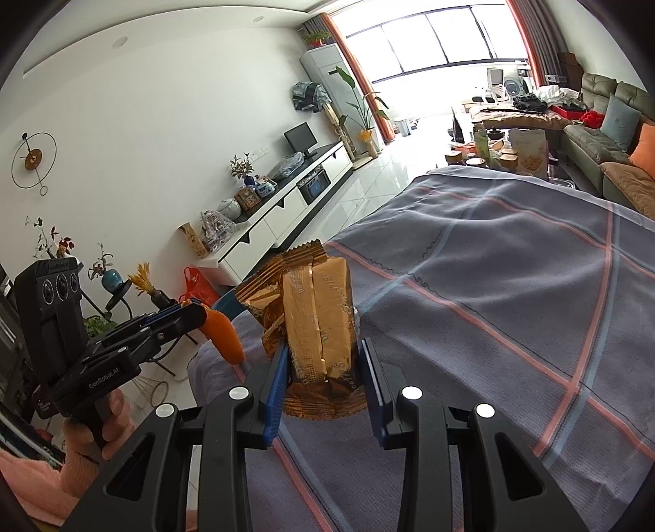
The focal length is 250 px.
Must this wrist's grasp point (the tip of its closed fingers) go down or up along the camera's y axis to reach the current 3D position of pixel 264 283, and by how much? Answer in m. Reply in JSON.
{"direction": "up", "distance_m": 0.036}

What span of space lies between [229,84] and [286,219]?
155.1cm

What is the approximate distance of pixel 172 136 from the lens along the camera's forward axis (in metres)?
1.459

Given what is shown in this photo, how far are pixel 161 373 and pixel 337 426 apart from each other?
1.869m

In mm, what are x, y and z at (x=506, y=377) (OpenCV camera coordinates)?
(111, 58, 115)

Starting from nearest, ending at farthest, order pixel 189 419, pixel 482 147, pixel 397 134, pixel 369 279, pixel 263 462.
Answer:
pixel 189 419
pixel 263 462
pixel 369 279
pixel 482 147
pixel 397 134

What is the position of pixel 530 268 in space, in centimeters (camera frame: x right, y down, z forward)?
(16.7, -1.1, 15.2)

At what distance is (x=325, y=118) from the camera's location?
9.155ft

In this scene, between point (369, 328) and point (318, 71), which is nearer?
point (369, 328)

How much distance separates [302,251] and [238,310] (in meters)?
0.360

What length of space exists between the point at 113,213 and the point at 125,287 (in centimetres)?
60.0

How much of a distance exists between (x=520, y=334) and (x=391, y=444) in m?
0.128

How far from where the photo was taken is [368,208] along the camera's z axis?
195.0cm

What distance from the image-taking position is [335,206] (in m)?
2.233

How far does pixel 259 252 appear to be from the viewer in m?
1.796

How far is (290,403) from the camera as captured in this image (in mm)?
110

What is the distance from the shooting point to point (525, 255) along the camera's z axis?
0.528ft

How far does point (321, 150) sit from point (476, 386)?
2835 millimetres

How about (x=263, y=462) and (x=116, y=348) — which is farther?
(x=263, y=462)

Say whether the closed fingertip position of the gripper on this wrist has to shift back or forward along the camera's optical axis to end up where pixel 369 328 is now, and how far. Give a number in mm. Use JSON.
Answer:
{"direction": "forward", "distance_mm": 56}

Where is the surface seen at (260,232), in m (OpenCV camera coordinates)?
(-0.461, -0.366, 1.787)

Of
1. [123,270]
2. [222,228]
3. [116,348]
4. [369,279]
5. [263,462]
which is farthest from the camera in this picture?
[222,228]

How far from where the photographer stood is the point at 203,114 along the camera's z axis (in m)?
1.621

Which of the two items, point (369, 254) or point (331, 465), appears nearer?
point (331, 465)

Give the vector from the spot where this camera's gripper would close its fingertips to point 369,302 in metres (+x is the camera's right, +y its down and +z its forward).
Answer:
(0.035, -0.021, 0.069)

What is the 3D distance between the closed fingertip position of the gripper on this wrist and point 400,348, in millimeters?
62

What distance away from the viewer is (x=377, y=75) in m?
3.352
